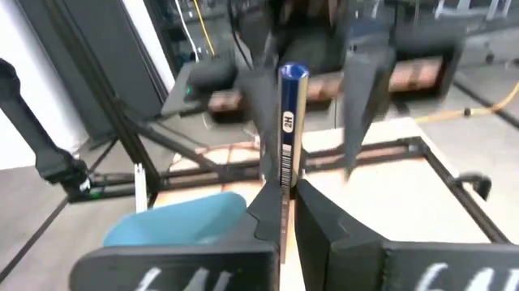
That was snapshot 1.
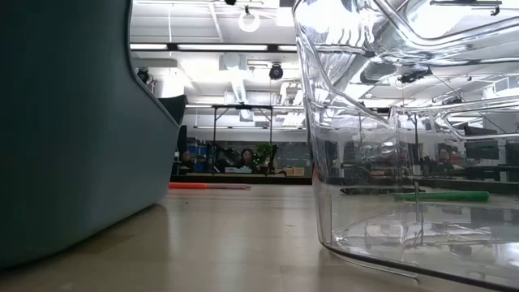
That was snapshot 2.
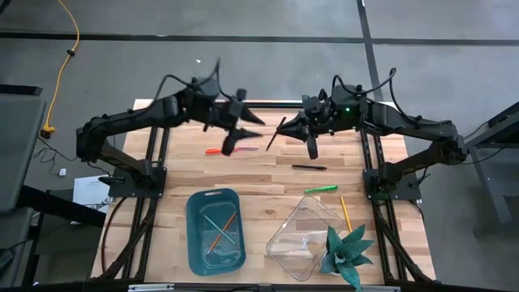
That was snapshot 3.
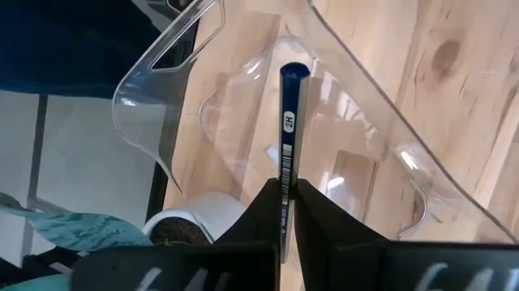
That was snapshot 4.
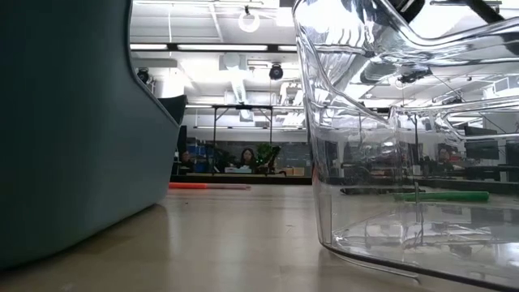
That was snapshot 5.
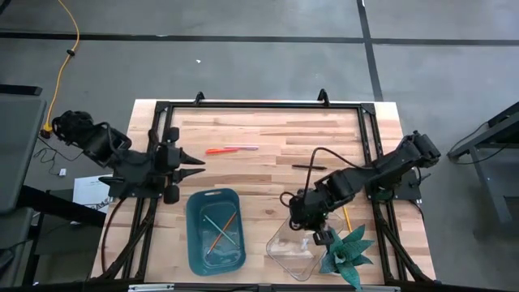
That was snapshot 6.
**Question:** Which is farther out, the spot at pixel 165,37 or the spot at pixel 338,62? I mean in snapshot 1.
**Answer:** The spot at pixel 165,37.

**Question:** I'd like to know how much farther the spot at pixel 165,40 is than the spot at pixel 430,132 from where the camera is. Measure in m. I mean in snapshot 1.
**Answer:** 1.22 m.

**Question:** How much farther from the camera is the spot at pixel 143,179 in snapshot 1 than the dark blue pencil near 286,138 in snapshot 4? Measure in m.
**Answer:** 0.62 m.

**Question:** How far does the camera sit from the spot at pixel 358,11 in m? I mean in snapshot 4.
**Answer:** 0.25 m.

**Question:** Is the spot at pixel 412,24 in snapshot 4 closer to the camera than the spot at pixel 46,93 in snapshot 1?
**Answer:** Yes.

